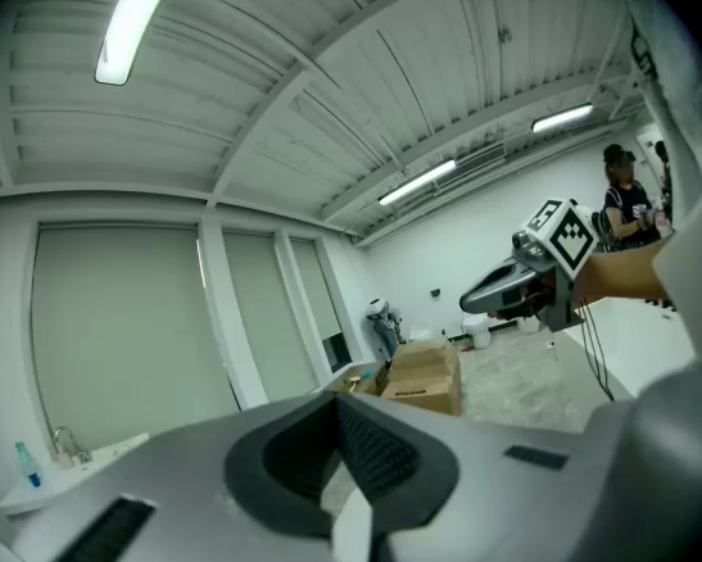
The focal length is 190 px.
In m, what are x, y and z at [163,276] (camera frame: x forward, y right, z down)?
(1.256, -1.604, -0.070)

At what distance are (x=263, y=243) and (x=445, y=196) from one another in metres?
3.115

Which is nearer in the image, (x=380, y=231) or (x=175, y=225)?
(x=175, y=225)

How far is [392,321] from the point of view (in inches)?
132.30

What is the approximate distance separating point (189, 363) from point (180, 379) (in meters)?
0.147

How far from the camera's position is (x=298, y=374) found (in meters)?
2.047

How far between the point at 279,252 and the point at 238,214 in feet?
2.361

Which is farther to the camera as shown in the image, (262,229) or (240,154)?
(262,229)

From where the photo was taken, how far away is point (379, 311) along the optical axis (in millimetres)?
3281

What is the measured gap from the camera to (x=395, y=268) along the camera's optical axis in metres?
4.124

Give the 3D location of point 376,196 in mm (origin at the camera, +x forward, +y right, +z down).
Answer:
(3277, 455, -1471)

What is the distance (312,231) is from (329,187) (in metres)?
0.761

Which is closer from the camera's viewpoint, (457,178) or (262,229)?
(262,229)

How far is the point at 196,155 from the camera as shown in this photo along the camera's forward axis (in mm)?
1261

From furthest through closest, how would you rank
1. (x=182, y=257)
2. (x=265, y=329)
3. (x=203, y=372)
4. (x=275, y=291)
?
(x=275, y=291) > (x=265, y=329) > (x=182, y=257) > (x=203, y=372)

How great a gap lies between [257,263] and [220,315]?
887 mm

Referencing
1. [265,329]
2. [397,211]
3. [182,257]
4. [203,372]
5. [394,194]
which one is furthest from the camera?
[397,211]

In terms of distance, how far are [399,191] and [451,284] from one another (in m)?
2.026

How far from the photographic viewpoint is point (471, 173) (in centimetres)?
284.6

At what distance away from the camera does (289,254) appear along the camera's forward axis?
2459 mm

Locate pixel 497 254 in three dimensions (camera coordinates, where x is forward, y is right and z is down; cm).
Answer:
(311.6, 266.1, -51.3)

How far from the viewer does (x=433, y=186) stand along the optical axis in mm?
3349

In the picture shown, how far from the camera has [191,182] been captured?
4.578 ft
